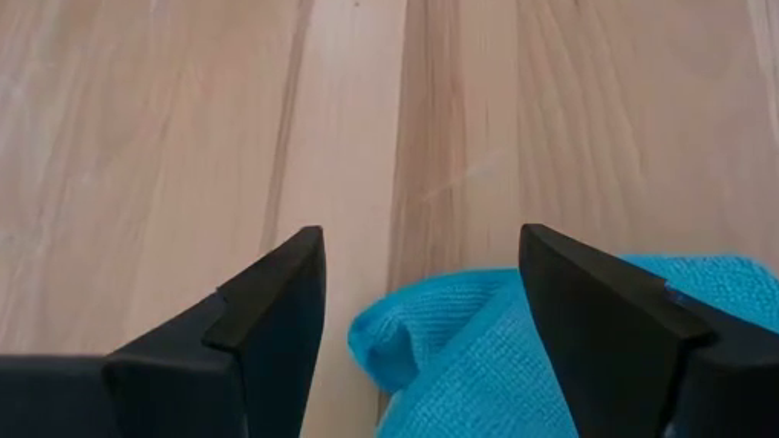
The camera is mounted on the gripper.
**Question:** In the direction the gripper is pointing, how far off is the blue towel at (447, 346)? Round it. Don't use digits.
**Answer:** four centimetres

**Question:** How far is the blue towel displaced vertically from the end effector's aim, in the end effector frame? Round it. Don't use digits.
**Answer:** down by six centimetres

